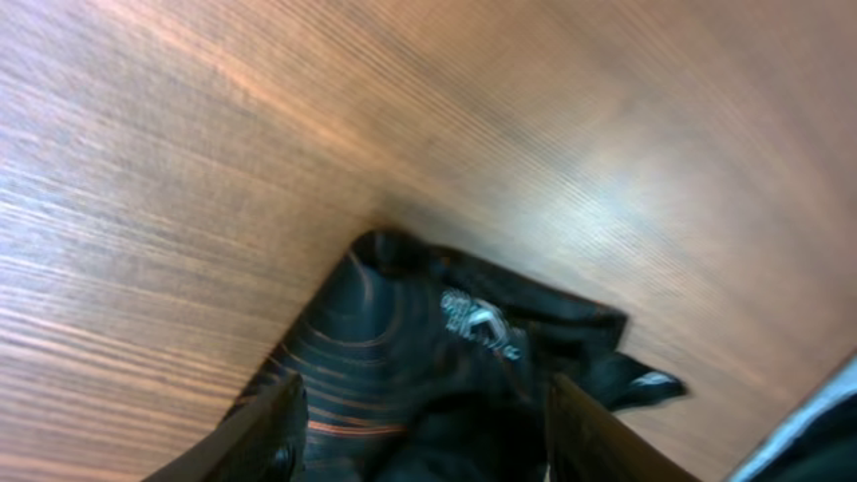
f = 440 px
Q: Measure the gap from the fingertips to the dark sleeve fabric at pixel (426, 343). Measure in m. Leave out the unit.
A: 0.152
